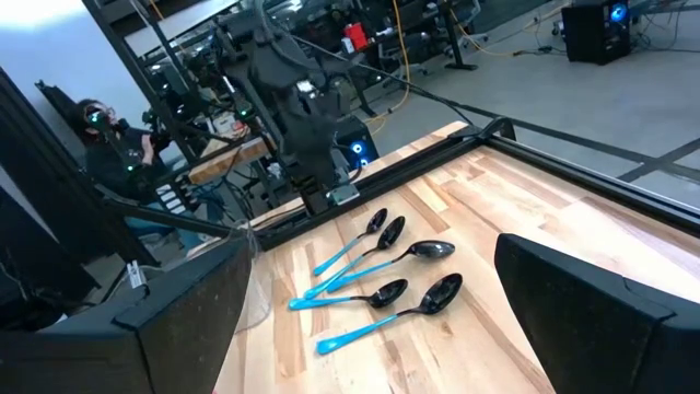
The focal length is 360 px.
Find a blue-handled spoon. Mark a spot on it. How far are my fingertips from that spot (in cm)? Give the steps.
Where the fingertips would meet: at (381, 258), depth ≈ 10.9 cm
Blue-handled spoon: at (439, 297), depth ≈ 43.1 cm
Ahead = object depth - fingertip depth = 43.1 - 10.9 = 32.2 cm
Right of the fingertips ≈ 10.2 cm
Down from the fingertips ≈ 10.1 cm
Distance = √(ahead² + right² + down²) = √(32.2² + 10.2² + 10.1²) = 35.3 cm
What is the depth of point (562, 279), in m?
0.08
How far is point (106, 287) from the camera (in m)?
3.34
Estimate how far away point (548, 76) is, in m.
3.46
